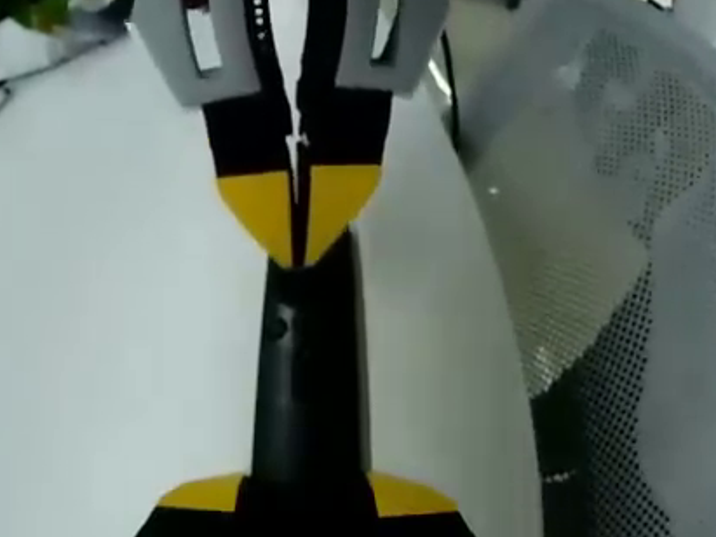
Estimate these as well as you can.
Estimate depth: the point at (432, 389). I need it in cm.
Roughly 14.7 cm.
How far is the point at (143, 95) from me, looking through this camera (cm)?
Roughly 28.1 cm.
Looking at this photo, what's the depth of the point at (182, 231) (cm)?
Roughly 18.5 cm.
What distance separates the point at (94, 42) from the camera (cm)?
Roughly 39.3 cm.
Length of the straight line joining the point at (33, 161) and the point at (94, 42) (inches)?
Roughly 13.2 in.
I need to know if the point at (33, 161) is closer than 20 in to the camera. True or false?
True.
